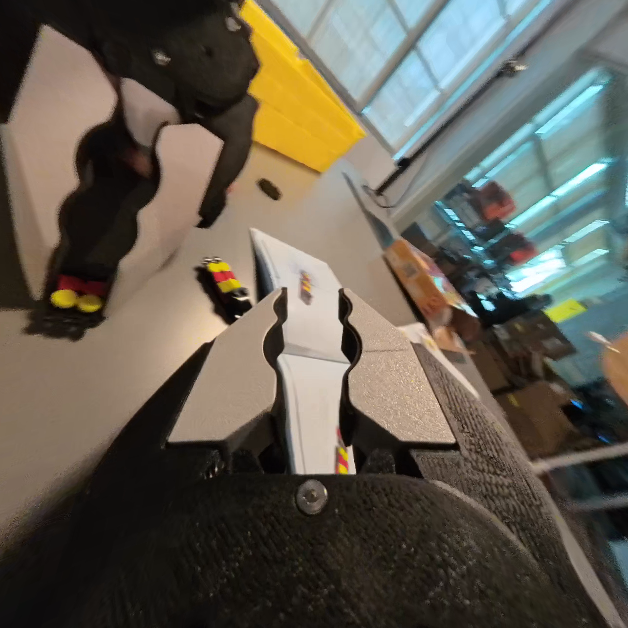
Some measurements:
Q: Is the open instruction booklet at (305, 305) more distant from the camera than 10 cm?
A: Yep.
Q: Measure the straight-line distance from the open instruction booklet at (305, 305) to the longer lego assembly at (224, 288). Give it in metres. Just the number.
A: 0.069
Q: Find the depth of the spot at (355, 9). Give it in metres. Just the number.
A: 2.134
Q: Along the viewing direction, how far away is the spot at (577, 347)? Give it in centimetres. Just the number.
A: 441.6
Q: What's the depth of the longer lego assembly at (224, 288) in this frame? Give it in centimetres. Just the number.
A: 17.4
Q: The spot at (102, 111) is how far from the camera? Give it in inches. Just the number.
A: 4.2
